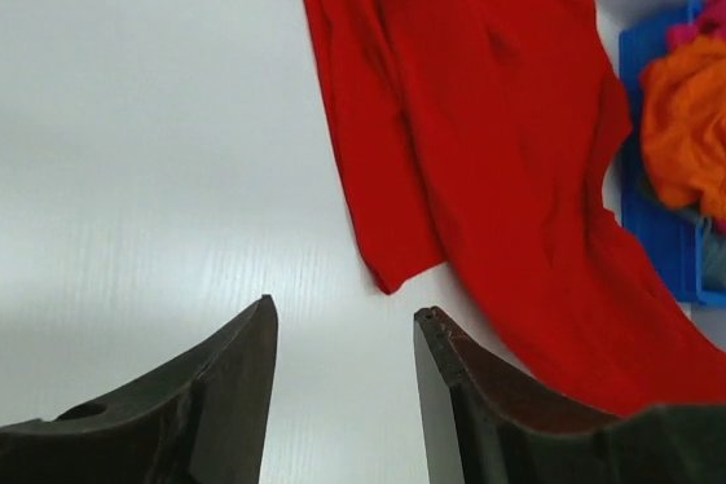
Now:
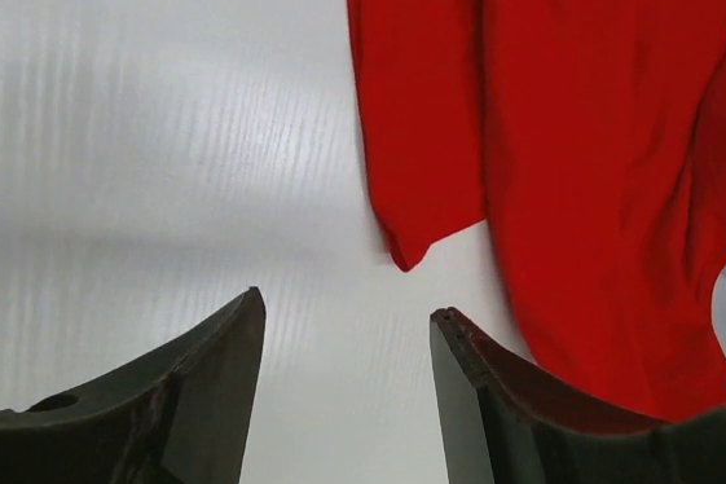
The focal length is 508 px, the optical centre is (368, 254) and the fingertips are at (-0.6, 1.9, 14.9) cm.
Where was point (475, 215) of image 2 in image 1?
[436, 258]
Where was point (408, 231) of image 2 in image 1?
[387, 266]
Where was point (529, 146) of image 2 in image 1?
[464, 210]
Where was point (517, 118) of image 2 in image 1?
[451, 193]
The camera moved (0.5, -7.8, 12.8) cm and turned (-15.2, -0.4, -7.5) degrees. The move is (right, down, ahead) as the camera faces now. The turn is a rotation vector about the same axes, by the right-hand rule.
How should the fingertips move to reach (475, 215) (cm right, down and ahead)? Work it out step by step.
In image 1: (436, 258)
Lens distortion: small
Without the rotation = (436, 258) rotated by (15.2, 0.4, 7.5) degrees = (450, 130)
Disparity in y = 130 - 215 = -85 px
Pixels from centre = 130 - 254 = -124 px
Depth = (focal length * move down - pixels from centre * move ahead) / disparity = (508 * (-7.8) - (-124) * 12.8) / (-85) = (-3962.4 - (-1587.2)) / (-85) = -2375.2 / (-85) = 27.9 cm
Right of the camera = (x - centre x) * depth / focal length = (475 - 368) * 27.9 / 508 = 5.9 cm
Down from the camera = (y - centre y) * depth / focal length = (215 - 254) * 27.9 / 508 = -2.1 cm
From the fingertips = (right, down, depth) - fingertips = (5.9, -2.1, 27.9) - (-0.6, 1.9, 14.9) = (6.5, -4.0, 13.0) cm
Between the fingers? no
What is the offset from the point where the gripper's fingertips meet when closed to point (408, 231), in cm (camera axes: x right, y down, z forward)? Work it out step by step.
In image 1: (387, 266)
Lens distortion: small
Without the rotation = (387, 266) rotated by (15.2, 0.4, 7.5) degrees = (398, 132)
Disparity in y = 132 - 231 = -99 px
Pixels from centre = 132 - 254 = -122 px
Depth = (focal length * move down - pixels from centre * move ahead) / disparity = (508 * (-7.8) - (-122) * 12.8) / (-99) = (-3962.4 - (-1561.6)) / (-99) = -2400.8 / (-99) = 24.3 cm
Right of the camera = (x - centre x) * depth / focal length = (408 - 368) * 24.3 / 508 = 1.9 cm
Down from the camera = (y - centre y) * depth / focal length = (231 - 254) * 24.3 / 508 = -1.1 cm
From the fingertips = (right, down, depth) - fingertips = (1.9, -1.1, 24.3) - (-0.6, 1.9, 14.9) = (2.5, -3.0, 9.4) cm
Between the fingers? no
